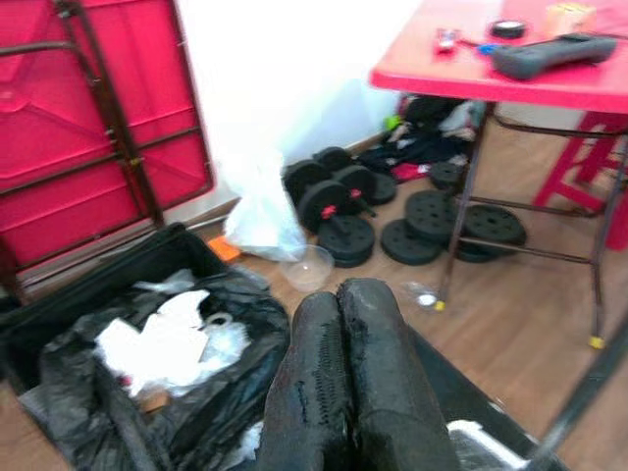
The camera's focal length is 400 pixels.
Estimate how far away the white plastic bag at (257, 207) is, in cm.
124.6
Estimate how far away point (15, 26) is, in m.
0.774
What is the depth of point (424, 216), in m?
1.327
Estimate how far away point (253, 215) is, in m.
1.232
